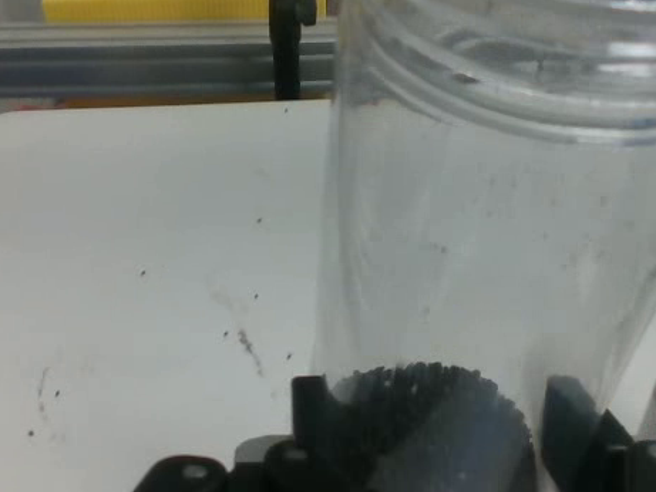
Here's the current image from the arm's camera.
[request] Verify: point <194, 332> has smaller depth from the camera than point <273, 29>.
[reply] Yes.
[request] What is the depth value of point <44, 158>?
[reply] 25.3 inches.
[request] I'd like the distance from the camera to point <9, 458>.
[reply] 17.1 inches.
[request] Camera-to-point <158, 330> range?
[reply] 19.8 inches.
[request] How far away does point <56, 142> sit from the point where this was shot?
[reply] 26.0 inches.
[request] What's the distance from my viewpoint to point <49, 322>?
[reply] 20.1 inches.
